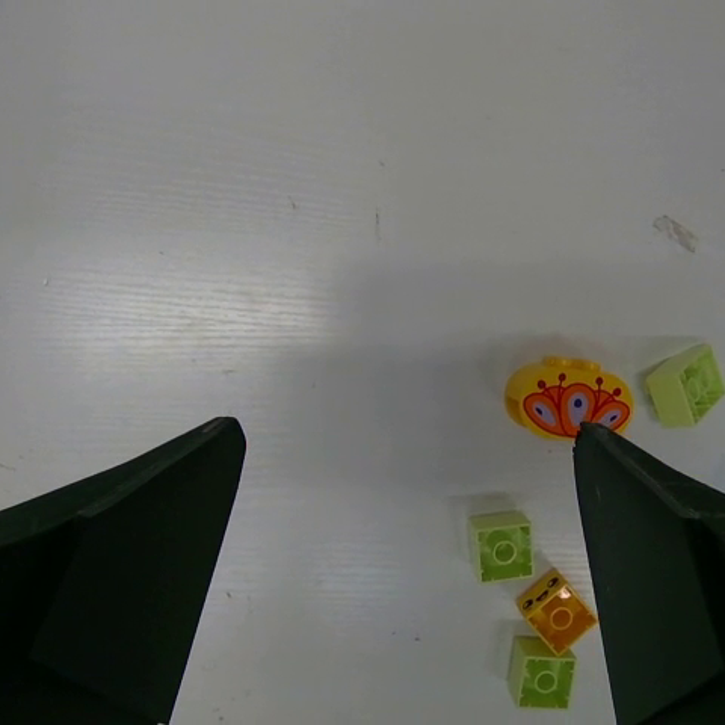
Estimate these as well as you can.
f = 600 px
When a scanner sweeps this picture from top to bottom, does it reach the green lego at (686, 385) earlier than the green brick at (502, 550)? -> yes
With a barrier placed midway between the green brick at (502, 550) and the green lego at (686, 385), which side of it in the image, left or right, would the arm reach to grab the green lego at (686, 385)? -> right
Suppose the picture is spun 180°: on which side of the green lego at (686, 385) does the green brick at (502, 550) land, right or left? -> right
